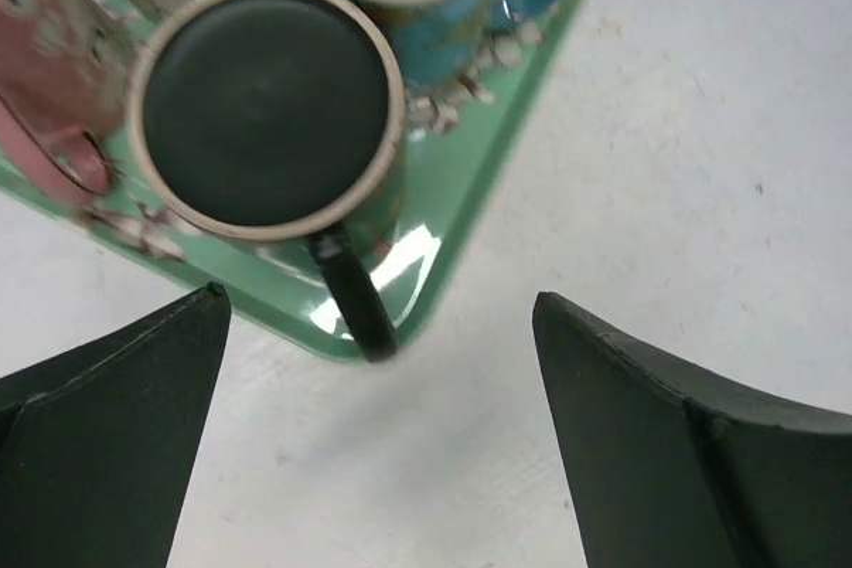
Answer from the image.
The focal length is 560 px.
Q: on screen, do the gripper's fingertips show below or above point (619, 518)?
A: Above.
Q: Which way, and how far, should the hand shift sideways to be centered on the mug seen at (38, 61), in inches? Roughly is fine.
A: Left: 6 inches.
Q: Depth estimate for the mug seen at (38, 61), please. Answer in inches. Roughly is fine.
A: ~10 inches.
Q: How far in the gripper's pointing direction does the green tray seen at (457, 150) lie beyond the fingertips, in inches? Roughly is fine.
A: ~6 inches.
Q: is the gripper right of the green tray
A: Nope.
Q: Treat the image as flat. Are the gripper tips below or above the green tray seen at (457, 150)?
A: Below.
